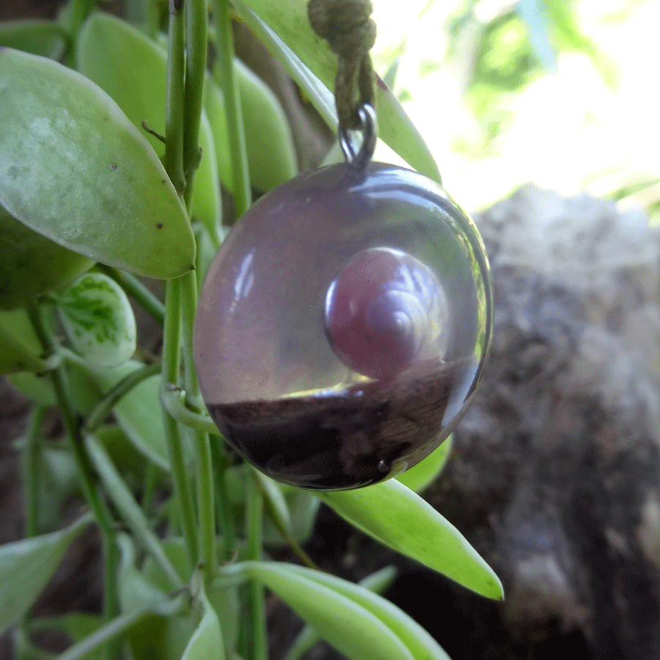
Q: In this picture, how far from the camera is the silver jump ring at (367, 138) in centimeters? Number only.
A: 8.0
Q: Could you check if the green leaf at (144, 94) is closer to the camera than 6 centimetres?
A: no
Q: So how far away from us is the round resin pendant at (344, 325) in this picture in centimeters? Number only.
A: 7.5
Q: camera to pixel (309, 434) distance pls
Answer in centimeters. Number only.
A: 7.8
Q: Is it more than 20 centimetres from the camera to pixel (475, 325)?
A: no
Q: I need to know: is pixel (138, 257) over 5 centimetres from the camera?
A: yes
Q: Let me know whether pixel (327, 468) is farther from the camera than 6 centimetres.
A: yes
